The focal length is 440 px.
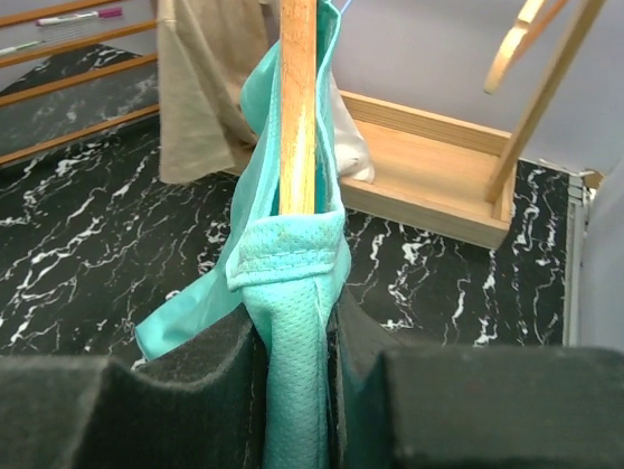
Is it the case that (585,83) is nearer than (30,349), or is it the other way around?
(30,349)

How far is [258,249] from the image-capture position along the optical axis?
10.6 centimetres

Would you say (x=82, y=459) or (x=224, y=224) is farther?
(x=224, y=224)

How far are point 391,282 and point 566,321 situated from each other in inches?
9.98

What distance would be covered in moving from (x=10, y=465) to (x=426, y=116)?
33.26 inches

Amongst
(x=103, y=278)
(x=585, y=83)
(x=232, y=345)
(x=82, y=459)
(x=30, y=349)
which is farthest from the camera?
(x=585, y=83)

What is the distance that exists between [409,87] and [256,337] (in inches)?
32.61

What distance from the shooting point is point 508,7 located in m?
0.67

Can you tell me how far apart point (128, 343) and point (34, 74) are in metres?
0.68

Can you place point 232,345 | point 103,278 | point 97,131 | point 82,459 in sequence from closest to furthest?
point 82,459
point 232,345
point 103,278
point 97,131

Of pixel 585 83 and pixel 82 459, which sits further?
pixel 585 83

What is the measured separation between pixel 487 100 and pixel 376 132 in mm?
209

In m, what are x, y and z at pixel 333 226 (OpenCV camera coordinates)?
(0.005, -0.002, 0.107)

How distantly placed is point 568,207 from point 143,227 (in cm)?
72.2

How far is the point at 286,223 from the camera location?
0.338ft

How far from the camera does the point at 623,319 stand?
53.5cm

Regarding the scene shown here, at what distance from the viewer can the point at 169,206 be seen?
2.362 ft

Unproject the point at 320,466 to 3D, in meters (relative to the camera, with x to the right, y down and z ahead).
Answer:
(0.002, 0.051, 0.097)

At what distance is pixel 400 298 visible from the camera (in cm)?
63.1

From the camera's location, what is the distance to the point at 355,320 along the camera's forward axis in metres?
0.10

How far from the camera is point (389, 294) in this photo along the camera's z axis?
633 millimetres

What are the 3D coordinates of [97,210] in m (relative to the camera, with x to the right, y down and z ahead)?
(-0.343, -0.038, 0.711)

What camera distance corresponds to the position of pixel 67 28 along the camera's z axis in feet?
2.47
